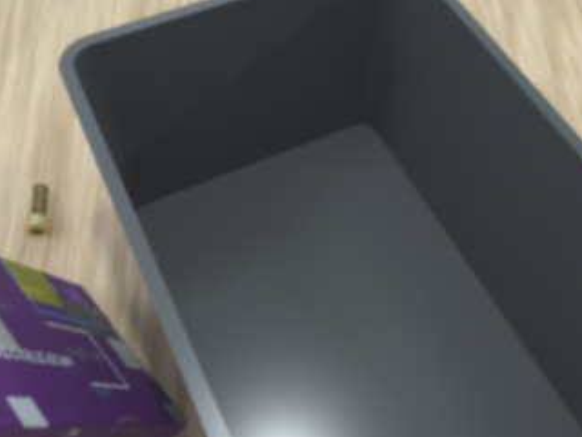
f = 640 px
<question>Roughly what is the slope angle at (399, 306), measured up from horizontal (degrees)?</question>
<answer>About 0°.</answer>
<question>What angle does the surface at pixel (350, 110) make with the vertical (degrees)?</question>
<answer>About 0°.</answer>
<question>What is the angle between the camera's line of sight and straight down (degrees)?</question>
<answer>About 31°.</answer>
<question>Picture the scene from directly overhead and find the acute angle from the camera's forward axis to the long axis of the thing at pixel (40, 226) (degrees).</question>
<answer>About 9°.</answer>
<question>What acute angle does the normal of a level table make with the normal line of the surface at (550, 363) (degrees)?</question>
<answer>About 89°.</answer>
